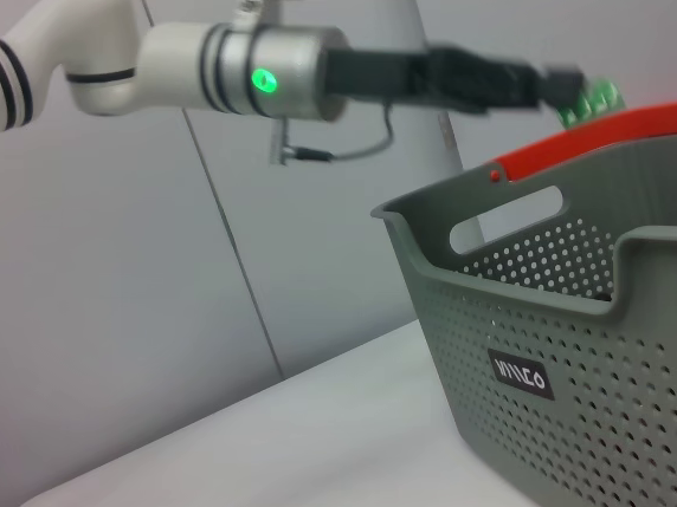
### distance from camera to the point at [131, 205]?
It's about 80.9 centimetres away.

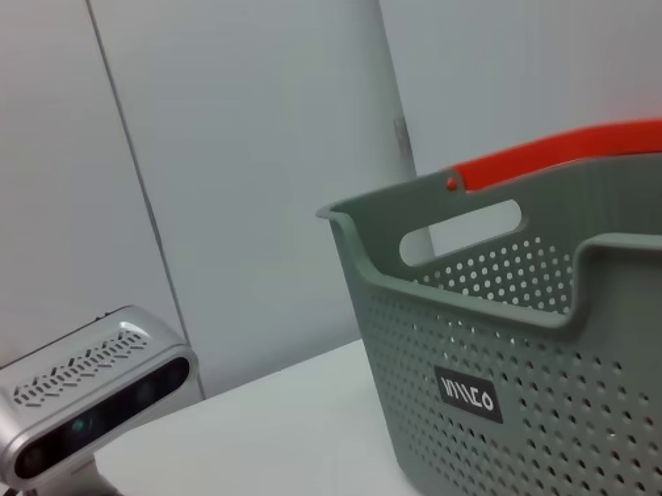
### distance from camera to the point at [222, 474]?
It's about 64.4 centimetres away.

